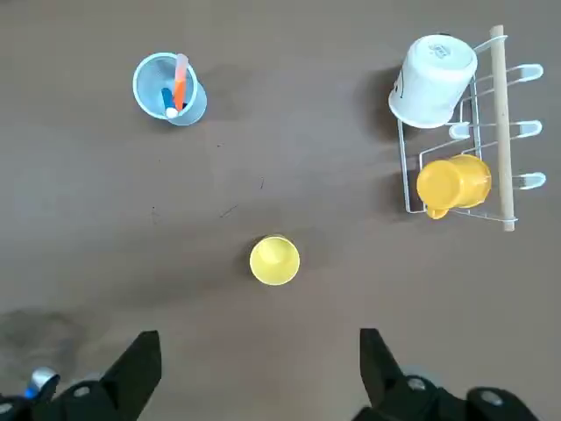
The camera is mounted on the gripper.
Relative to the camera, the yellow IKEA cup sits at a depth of 56.9 centimeters.
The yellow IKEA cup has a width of 8.0 centimeters.
